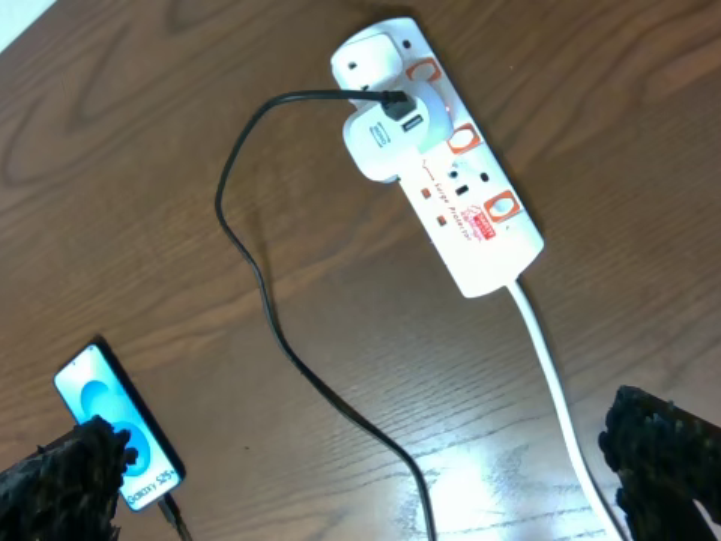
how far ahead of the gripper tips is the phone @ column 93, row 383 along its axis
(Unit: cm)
30.5 cm
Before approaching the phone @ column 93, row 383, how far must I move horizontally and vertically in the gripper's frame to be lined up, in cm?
left: 24.3 cm, down: 22.4 cm
